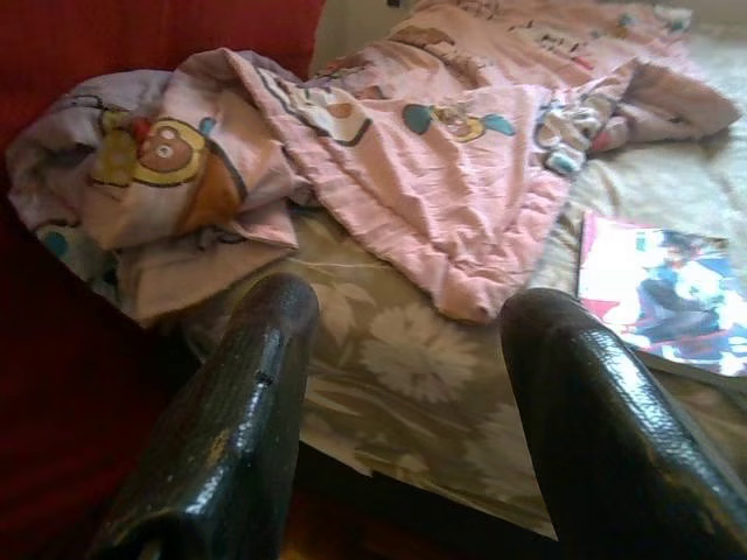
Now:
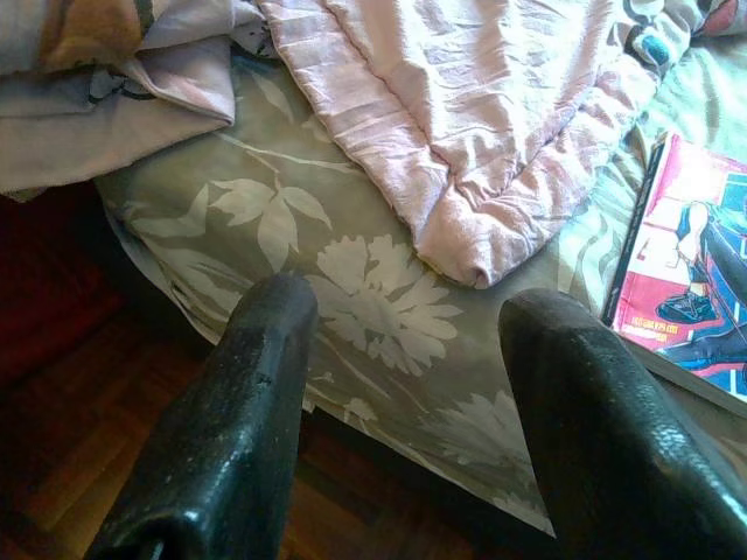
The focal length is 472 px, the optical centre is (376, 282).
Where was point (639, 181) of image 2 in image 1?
[574, 245]
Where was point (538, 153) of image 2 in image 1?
[503, 236]
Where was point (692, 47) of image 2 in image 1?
[589, 159]
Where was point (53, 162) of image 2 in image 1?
[176, 294]
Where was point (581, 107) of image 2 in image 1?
[524, 205]
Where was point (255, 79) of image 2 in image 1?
[305, 221]
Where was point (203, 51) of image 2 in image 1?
[273, 208]
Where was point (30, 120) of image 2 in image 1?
[163, 268]
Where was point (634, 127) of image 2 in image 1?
[562, 213]
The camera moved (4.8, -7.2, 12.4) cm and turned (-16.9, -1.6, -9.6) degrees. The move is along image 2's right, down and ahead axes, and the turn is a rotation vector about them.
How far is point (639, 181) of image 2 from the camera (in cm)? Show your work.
Match in image 1: (574, 245)
Lens distortion: small
Without the rotation = (574, 245) rotated by (16.9, 1.6, 9.6) degrees = (618, 135)
Parallax in y = 135 − 181 = -46 px
Pixels from centre = 135 − 282 = -147 px
Depth = (focal length × move down − pixels from centre × move ahead) ÷ parallax = (472 × (-7.2) − (-147) × 12.4) ÷ (-46) = (-3398.4 − (-1822.8)) ÷ (-46) = -1575.6 ÷ (-46) = 34.3 cm
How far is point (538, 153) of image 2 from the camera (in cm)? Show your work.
Match in image 1: (503, 236)
Lens distortion: small
Without the rotation = (503, 236) rotated by (16.9, 1.6, 9.6) degrees = (545, 112)
Parallax in y = 112 − 153 = -41 px
Pixels from centre = 112 − 282 = -170 px
Depth = (focal length × move down − pixels from centre × move ahead) ÷ parallax = (472 × (-7.2) − (-170) × 12.4) ÷ (-41) = (-3398.4 − (-2108)) ÷ (-41) = -1290.4 ÷ (-41) = 31.5 cm
